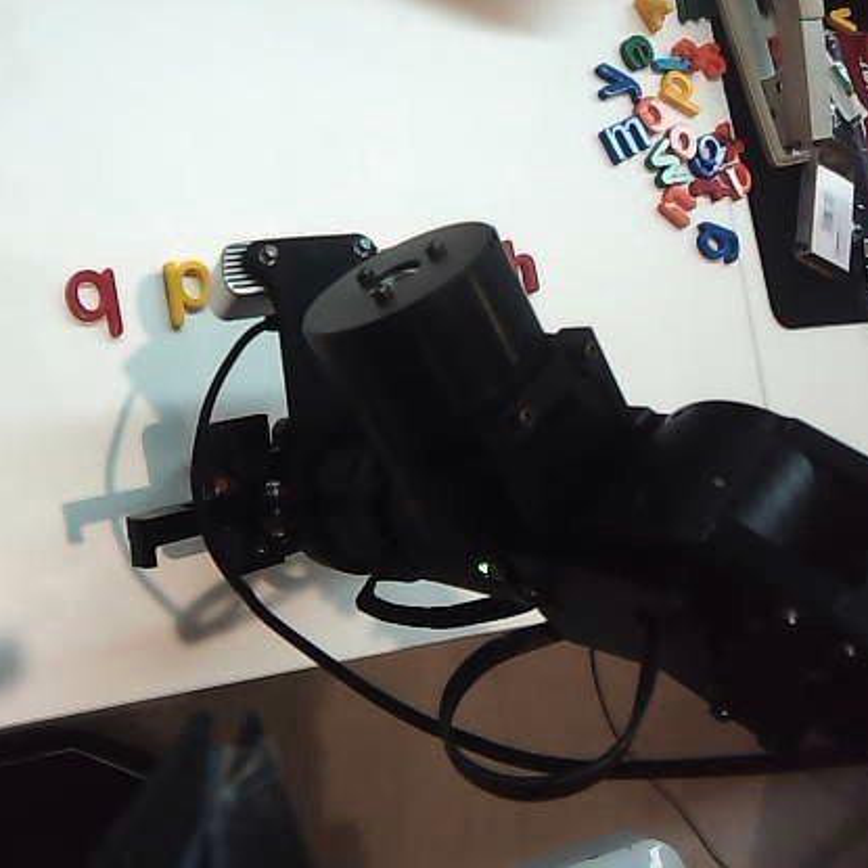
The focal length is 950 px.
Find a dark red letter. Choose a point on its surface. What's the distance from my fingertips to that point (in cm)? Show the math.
Where the fingertips would meet: pixel (222, 749), depth ≈ 9.5 cm
Dark red letter: pixel (95, 298), depth ≈ 44.2 cm
Ahead = object depth - fingertip depth = 44.2 - 9.5 = 34.7 cm
Right of the fingertips ≈ -9.3 cm
Down from the fingertips ≈ -7.1 cm
Distance = sqrt(ahead^2 + right^2 + down^2) = sqrt(34.7^2 + (-9.3)^2 + (-7.1)^2) = 36.6 cm
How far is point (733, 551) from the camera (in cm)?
21.0
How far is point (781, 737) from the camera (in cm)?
21.7
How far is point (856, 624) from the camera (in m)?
0.200
